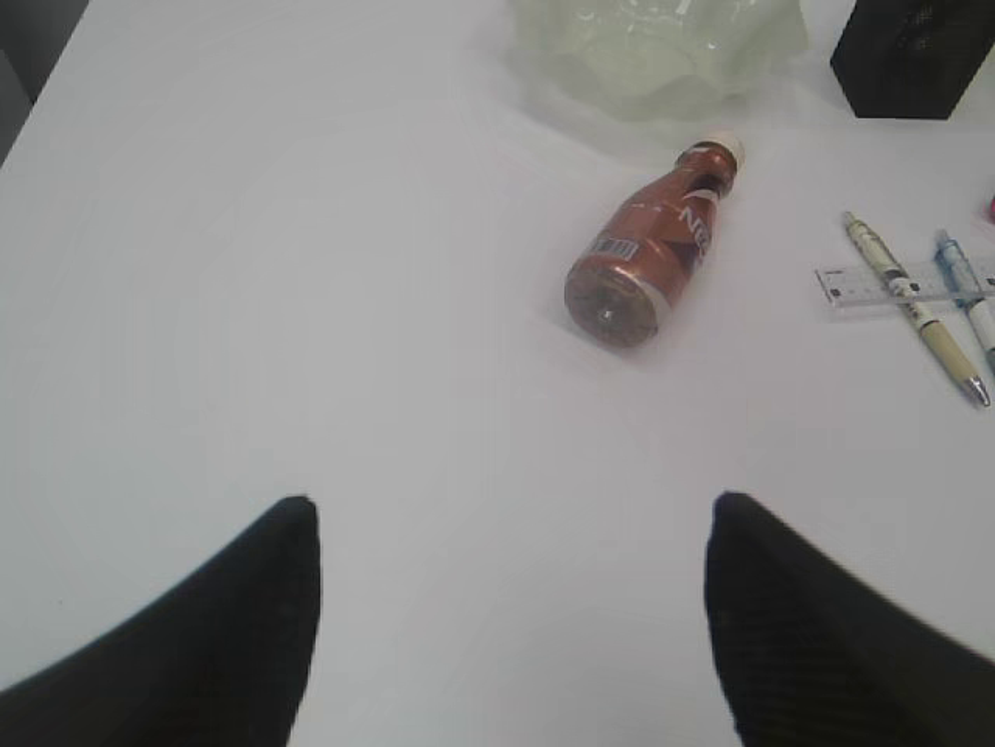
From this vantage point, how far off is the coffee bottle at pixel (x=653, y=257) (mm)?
391 mm
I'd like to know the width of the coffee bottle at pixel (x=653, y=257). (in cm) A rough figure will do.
5 cm
